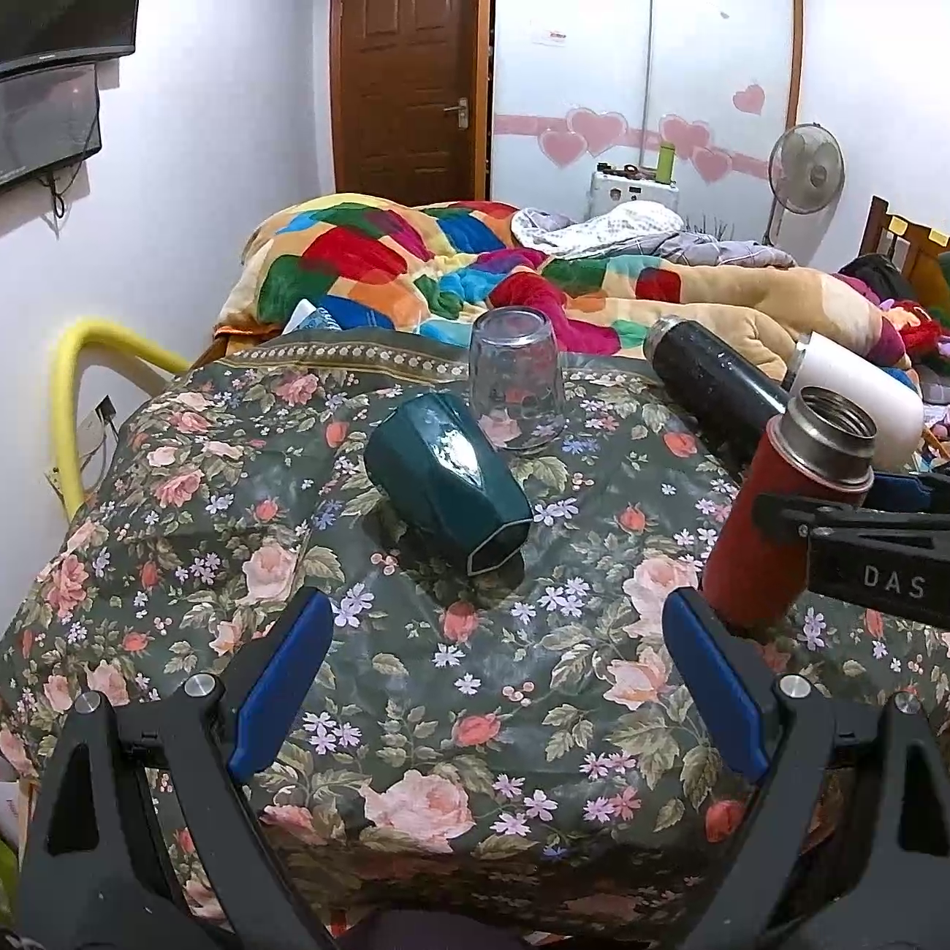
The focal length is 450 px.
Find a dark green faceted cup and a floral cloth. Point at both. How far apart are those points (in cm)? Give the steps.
Dark green faceted cup: at (430, 457), depth ~ 22.4 cm
Floral cloth: at (498, 747), depth ~ 17.6 cm
Offset across the image ~ 13.7 cm
Depth offset = 22.4 - 17.6 = 4.8 cm
Total distance = sqrt(offset across the image**2 + depth offset**2) = sqrt(13.7**2 + 4.8**2) = 14.5 cm
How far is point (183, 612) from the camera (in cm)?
25.7
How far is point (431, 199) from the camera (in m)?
2.306
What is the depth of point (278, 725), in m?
0.072
